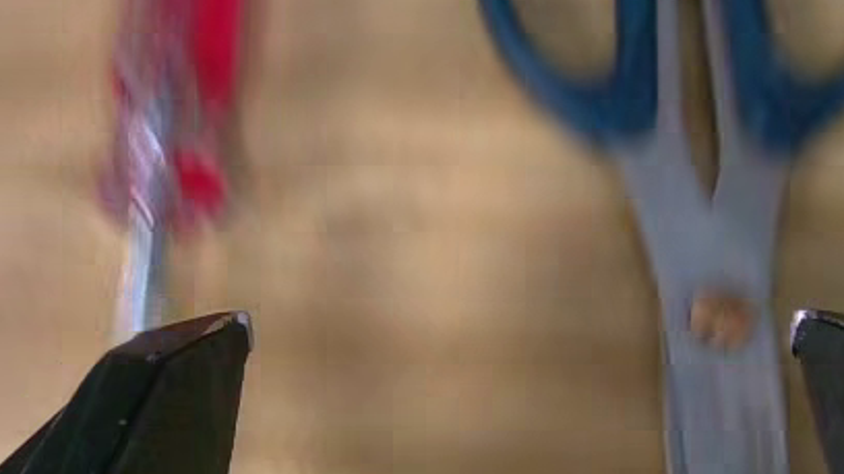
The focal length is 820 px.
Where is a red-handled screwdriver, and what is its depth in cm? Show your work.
Position in the image: (181, 25)
Endpoints: (115, 59), (237, 71)
Apparent size = √((237 − 115)² + (71 − 59)²) = 123 px
True size ≈ 2.3 cm
Depth = focal length × true size ÷ apparent size = 820 × 2.3 ÷ 123 = 15.3 cm
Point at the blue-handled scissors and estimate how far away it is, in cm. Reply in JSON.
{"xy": [710, 243], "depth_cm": 13.2}
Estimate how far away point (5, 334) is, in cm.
14.9
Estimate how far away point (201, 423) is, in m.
0.086
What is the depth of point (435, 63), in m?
0.154
